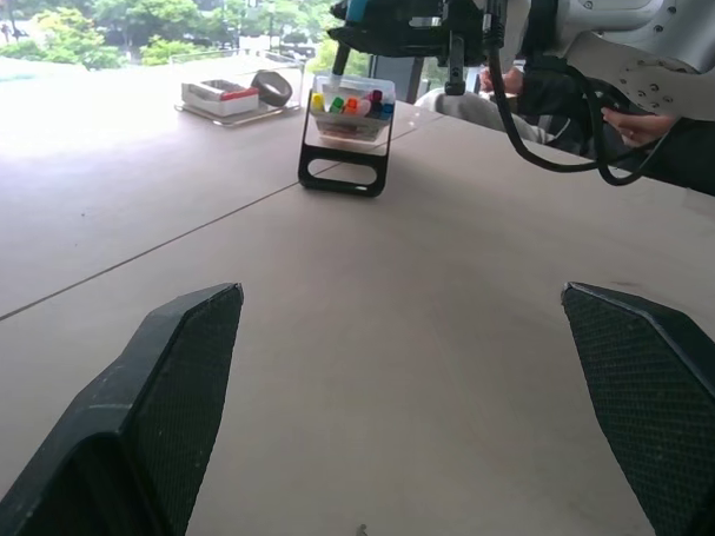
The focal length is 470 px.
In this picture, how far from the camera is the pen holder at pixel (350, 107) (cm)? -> About 38.9 cm
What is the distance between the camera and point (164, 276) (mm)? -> About 285 mm
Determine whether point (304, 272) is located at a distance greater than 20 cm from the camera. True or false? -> True
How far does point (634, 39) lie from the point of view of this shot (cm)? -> About 31.3 cm
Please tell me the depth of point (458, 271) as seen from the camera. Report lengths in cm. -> About 34.0 cm
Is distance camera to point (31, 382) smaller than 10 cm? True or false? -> False
